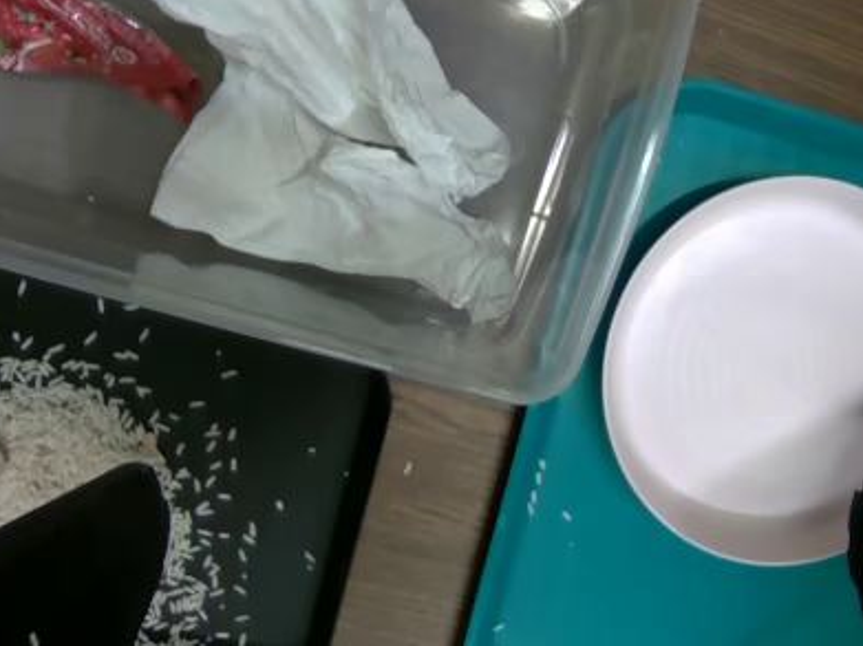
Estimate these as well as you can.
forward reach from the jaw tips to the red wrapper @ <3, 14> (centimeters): 22.1
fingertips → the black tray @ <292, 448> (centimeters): 26.0
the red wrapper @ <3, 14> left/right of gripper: left
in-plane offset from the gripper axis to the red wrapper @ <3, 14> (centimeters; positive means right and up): [-20.0, 3.3]
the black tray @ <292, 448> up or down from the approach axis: down
